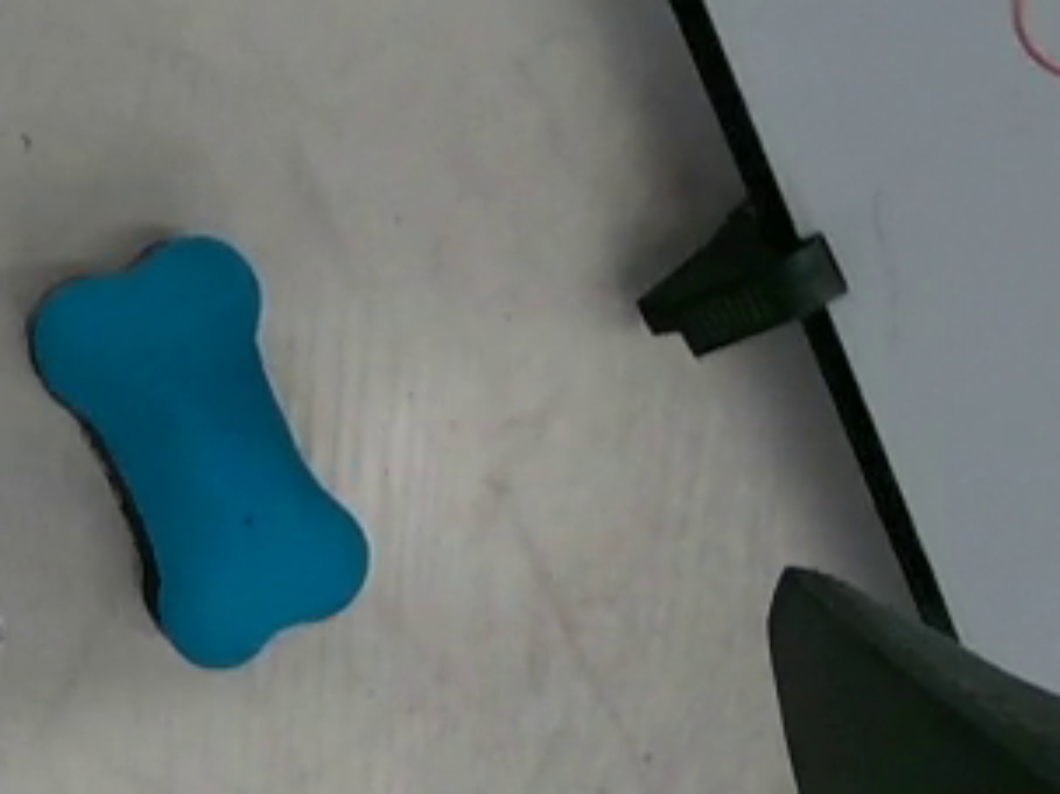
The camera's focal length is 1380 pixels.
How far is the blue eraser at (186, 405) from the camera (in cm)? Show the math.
Real size: about 6.8 cm
Endpoints: (121, 269), (290, 623)
Apparent size = sqrt((290 - 121)^2 + (623 - 269)^2) = 392 px
Depth = focal length * real size / apparent size = 1380 * 6.8 / 392 = 23.9 cm
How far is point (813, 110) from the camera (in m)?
0.253
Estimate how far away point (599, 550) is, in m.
0.288
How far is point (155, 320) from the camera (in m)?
0.232
